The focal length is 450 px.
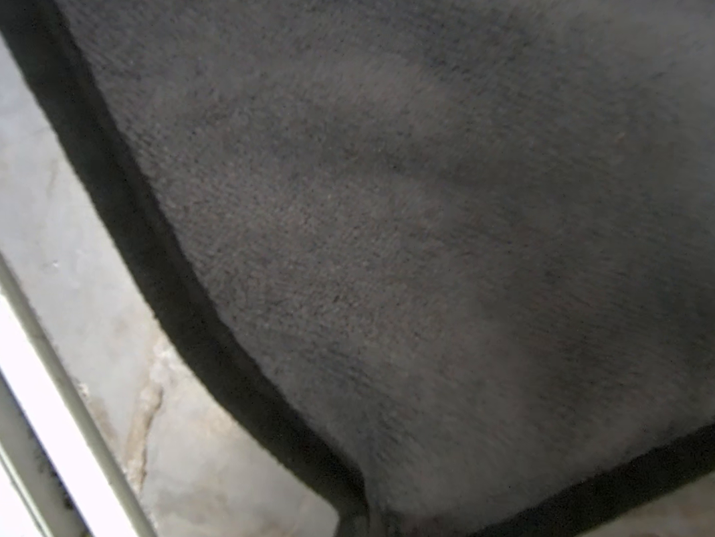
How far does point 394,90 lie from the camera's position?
9.3 centimetres

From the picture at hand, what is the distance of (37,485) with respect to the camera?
0.346ft

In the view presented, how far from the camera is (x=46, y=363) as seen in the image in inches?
4.13

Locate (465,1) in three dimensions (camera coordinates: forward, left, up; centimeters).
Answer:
(9.3, -2.2, 5.1)

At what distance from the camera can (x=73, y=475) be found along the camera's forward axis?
0.344 feet

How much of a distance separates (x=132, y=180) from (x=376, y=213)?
0.173 ft

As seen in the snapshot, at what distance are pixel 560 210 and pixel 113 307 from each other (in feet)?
0.336

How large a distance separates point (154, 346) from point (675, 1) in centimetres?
13.4

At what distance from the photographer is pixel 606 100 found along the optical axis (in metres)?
0.095

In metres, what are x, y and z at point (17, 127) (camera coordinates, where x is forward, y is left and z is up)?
(0.104, 0.076, 0.029)

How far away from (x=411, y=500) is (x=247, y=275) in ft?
0.195

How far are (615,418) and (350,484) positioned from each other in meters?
0.062

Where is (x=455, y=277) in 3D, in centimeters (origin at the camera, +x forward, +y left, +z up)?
(9.8, -2.1, -0.2)

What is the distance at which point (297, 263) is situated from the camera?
0.319 ft

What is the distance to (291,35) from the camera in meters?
0.093

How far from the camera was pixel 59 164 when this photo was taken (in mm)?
104

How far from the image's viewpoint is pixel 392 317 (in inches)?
3.84

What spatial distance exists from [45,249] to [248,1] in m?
0.068
